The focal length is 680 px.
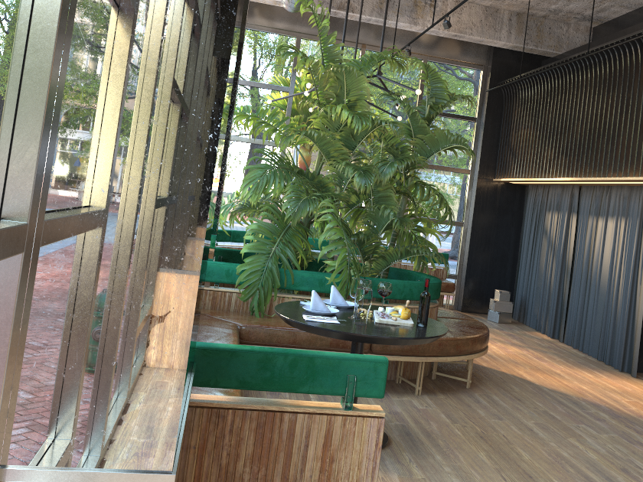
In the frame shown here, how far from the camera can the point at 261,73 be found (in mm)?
9761

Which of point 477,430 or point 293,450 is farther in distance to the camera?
point 477,430

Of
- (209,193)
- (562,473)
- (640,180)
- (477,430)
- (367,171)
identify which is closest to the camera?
(209,193)

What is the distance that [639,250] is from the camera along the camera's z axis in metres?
7.14

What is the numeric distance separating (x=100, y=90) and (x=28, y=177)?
0.26 metres

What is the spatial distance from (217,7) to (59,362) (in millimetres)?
920

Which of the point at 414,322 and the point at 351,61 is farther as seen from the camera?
the point at 351,61

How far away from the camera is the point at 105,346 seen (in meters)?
1.69

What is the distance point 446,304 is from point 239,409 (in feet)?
23.8

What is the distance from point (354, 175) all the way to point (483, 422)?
2.16 metres

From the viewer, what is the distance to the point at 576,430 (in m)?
5.03

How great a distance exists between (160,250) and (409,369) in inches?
179

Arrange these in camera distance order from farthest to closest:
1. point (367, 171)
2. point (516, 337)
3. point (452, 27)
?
point (452, 27), point (516, 337), point (367, 171)

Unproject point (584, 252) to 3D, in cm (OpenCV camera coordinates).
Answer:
(325, 16, 822)

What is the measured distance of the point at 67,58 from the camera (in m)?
1.62

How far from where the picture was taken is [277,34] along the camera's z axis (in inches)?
383

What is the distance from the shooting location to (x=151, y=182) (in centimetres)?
167

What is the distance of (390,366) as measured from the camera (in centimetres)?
587

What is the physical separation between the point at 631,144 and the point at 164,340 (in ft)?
20.2

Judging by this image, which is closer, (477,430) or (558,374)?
(477,430)

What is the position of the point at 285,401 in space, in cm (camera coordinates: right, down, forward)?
(-14, 65, 287)

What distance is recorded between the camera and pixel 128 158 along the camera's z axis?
1.66 m

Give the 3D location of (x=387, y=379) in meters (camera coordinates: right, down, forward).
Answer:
(0.57, 1.16, 5.87)
